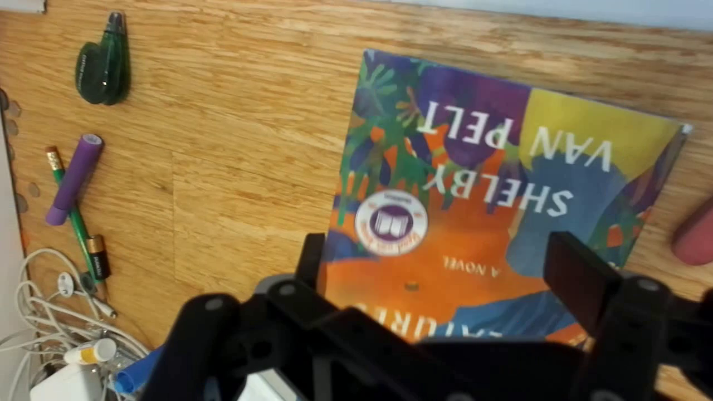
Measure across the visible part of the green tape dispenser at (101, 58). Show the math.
Physical span ≈ 4.6 cm
Edges: (77, 58), (128, 58)
Span in the image = 128 - 77 = 51 px
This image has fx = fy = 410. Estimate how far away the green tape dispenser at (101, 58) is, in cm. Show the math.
Distance = focal length × physical span / span in the image = 410 × 4.6 / 51 = 37.0 cm
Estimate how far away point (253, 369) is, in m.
0.115
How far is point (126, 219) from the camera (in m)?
0.425
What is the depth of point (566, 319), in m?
0.207
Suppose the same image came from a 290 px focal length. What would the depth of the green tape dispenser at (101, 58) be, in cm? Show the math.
Distance = focal length × physical span / span in the image = 290 × 4.6 / 51 = 26.2 cm
